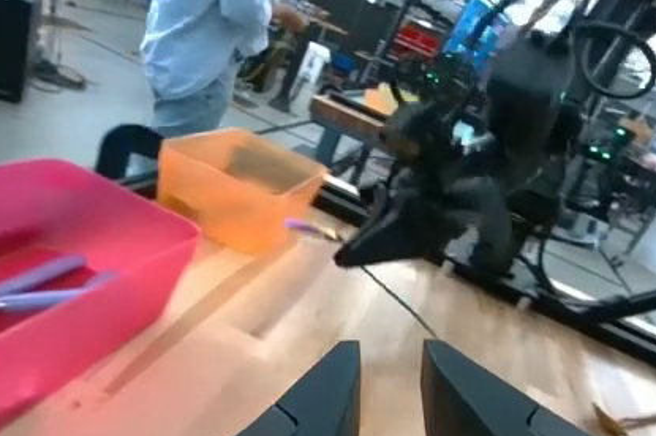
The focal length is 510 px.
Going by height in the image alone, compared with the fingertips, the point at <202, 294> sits higher.
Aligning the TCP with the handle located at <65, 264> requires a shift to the left.
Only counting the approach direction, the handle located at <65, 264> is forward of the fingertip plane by 236 millimetres.
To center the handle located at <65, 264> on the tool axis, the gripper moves 208 millimetres left and 57 millimetres down.
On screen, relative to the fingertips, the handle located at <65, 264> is higher.
